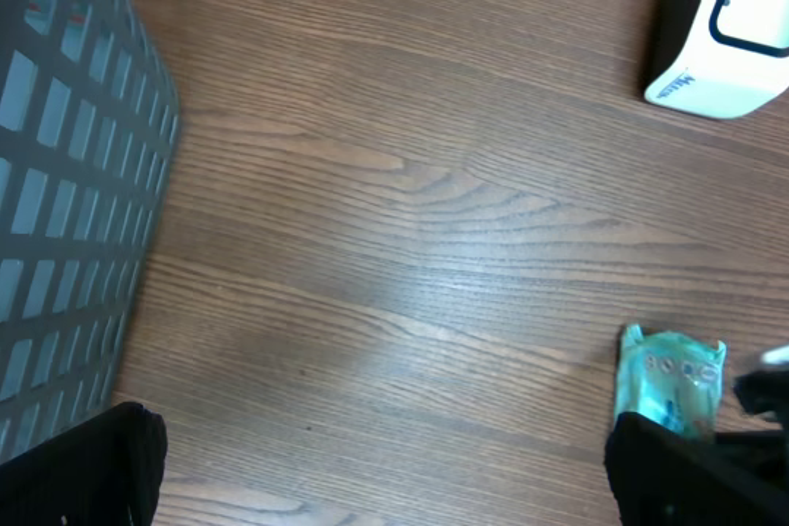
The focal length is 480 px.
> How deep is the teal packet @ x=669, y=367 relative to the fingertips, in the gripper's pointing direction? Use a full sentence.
Along where the gripper points, the separation between its tips and the teal packet @ x=669, y=367 is 0.228 m.
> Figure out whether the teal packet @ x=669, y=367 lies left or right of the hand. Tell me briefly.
The teal packet @ x=669, y=367 is positioned to the gripper's right.
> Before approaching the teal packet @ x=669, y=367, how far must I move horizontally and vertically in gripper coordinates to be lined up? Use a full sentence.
Move the gripper 0.227 m to the right and 0.164 m down.
